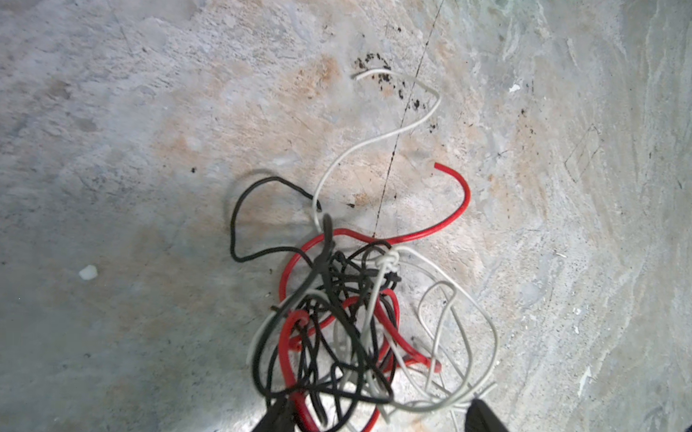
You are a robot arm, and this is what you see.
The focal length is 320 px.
Comparing the surface at (51, 167) and the surface at (314, 131), the smaller distance from the camera belongs to the surface at (51, 167).
The surface at (669, 46) is at a depth of thirty-one centimetres.
The surface at (301, 153) appears at a camera distance of sixteen centimetres.
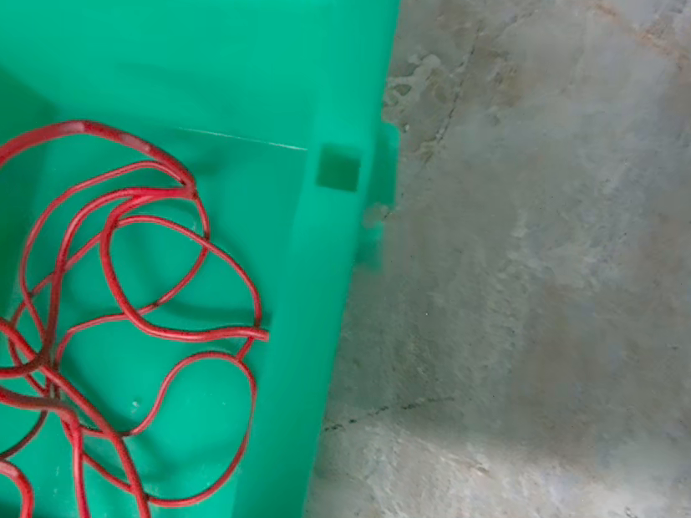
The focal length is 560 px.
The surface at (479, 169) is at a depth of sixteen centimetres.
The surface at (33, 325) appears at a camera distance of sixteen centimetres.
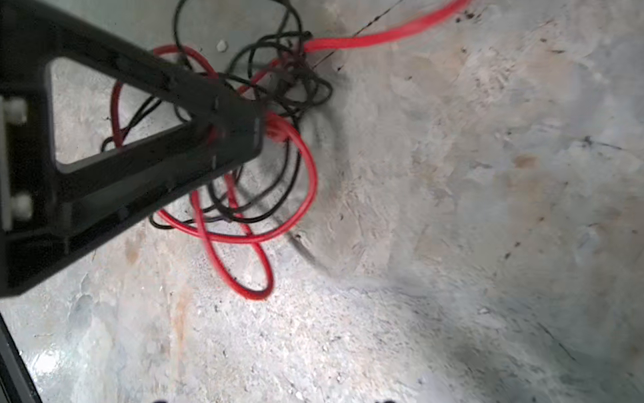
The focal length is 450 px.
The surface at (168, 280) is at a depth of twenty centimetres.
The surface at (228, 247) appears at a camera distance of nineteen centimetres.
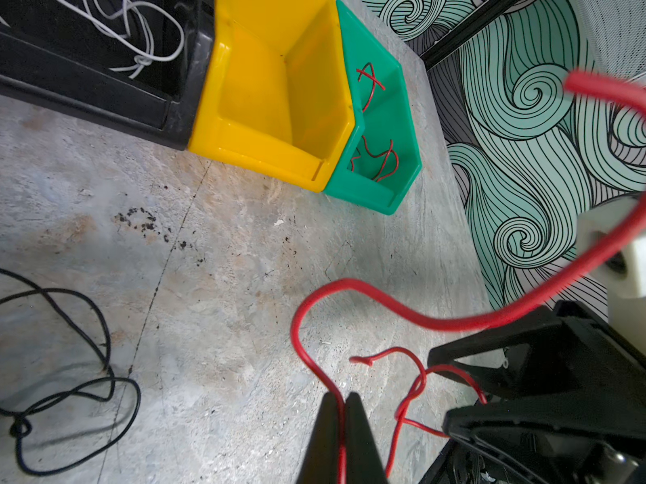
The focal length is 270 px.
The surface at (473, 425) is at a depth of thirteen centimetres.
The surface at (481, 449) appears at a camera distance of fourteen centimetres.
